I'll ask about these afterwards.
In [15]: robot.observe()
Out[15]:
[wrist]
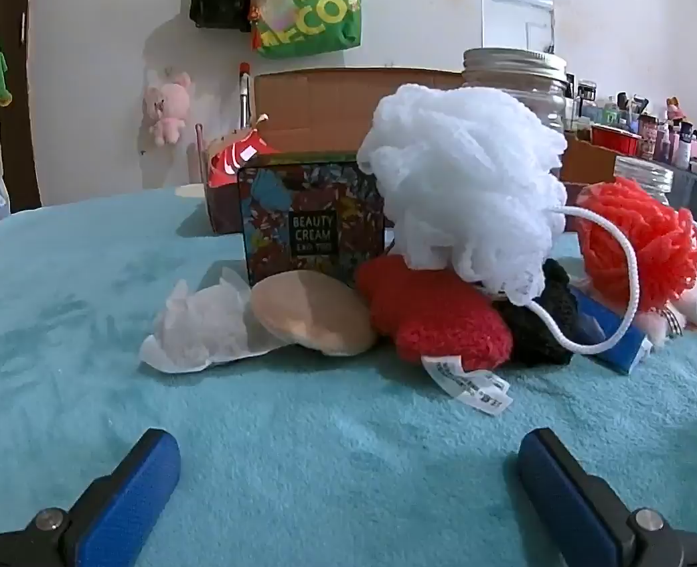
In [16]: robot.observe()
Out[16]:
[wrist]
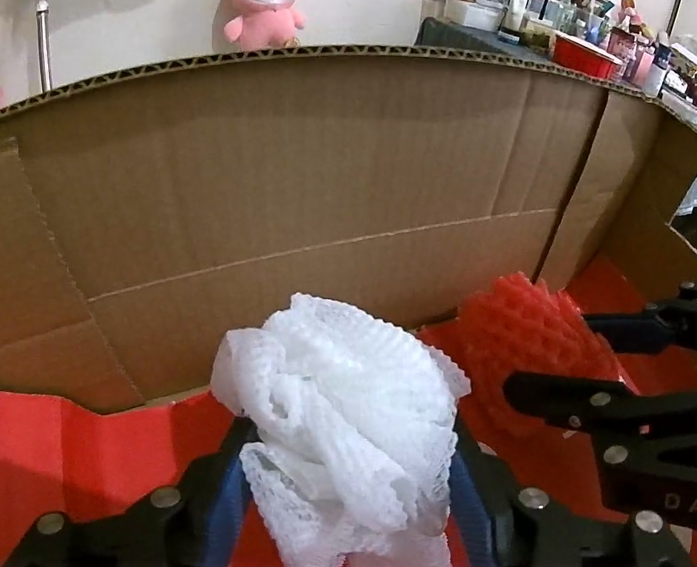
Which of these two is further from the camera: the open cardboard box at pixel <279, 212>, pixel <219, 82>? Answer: The open cardboard box at pixel <279, 212>
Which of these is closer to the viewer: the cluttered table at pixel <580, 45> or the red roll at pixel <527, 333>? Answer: The red roll
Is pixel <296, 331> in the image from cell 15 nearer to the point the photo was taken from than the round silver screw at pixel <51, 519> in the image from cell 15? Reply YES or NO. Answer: NO
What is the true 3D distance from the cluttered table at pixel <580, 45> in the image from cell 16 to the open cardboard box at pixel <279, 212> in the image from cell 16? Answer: Approximately 92.5 cm
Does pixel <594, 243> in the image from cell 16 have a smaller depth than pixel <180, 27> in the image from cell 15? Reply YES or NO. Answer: YES
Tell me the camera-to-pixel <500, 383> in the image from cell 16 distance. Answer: Approximately 16.1 cm
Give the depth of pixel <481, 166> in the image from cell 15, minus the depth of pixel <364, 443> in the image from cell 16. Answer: 2.6 cm
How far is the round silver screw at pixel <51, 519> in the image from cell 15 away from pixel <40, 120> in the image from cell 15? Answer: Approximately 179.1 cm
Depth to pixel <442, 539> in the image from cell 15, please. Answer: Approximately 8.2 cm
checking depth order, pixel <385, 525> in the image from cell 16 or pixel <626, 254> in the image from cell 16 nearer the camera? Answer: Pixel <385, 525> in the image from cell 16
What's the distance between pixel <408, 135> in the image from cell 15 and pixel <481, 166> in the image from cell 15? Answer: Approximately 2.8 cm
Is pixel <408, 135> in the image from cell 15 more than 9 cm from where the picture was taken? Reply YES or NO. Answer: YES
